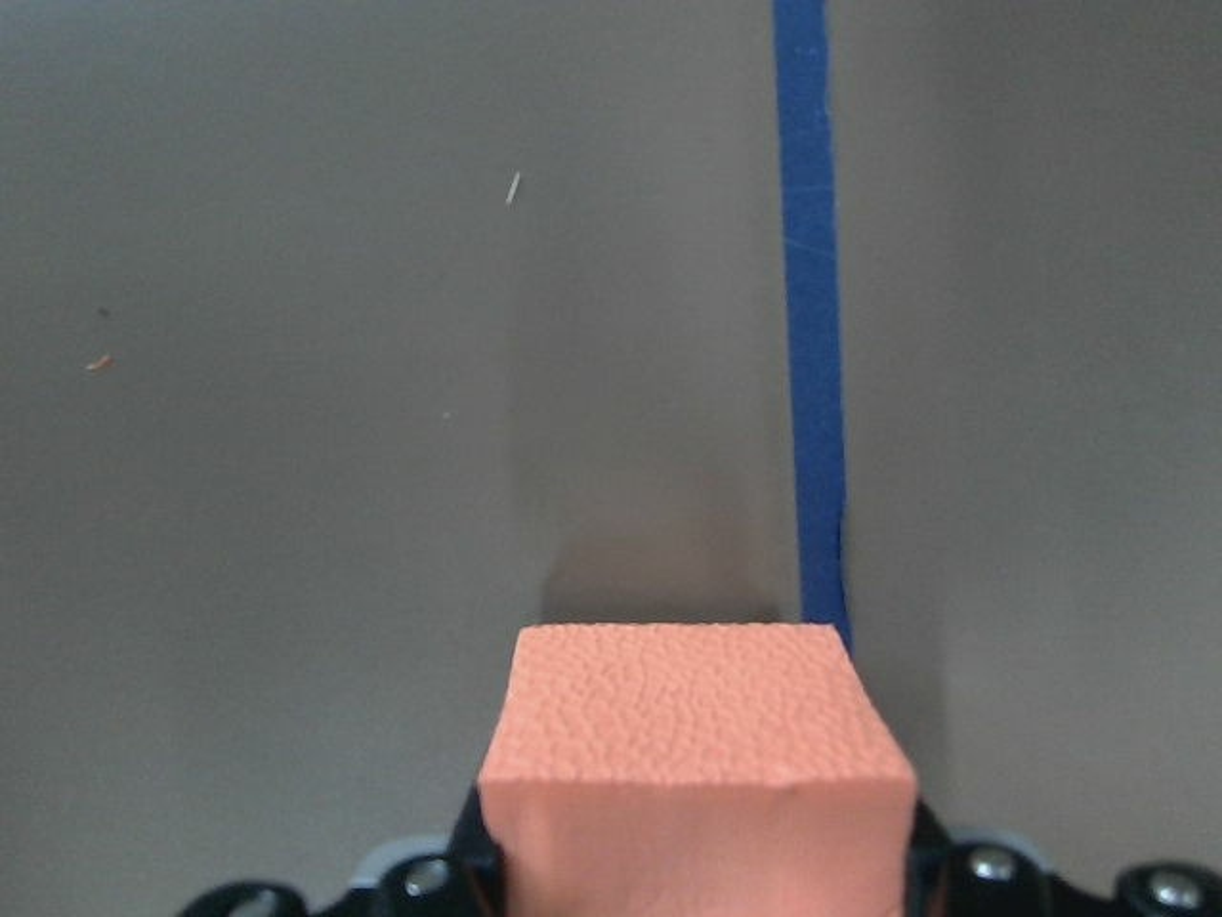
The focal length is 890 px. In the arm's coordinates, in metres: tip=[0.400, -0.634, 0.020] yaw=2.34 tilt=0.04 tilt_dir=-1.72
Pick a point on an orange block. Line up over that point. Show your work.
Orange block: pixel (680, 768)
Spot straight below the gripper: (680, 780)
Error right in the image ≈ -0.001 m
Error up in the image ≈ 0.015 m
Image right, in the arm's axes = (cos(yaw), sin(yaw)) = (cos(2.34), sin(2.34)) = (-0.696, 0.718)
Image up, in the arm's axes = (-sin(yaw), cos(yaw)) = (-0.718, -0.696)
Move = error right × image right + error up × image up = -0.001 × (-0.696, 0.718) + 0.015 × (-0.718, -0.696) = (-0.010, -0.011) m
Goal = tip + move = (0.400, -0.634) + (-0.010, -0.011) = (0.390, -0.645) m
Distance to move = √((-0.010)² + (-0.011)²) = 0.015 m
Lined up before the move (within 0.02 m)? 0.015 < 0.02, so yes
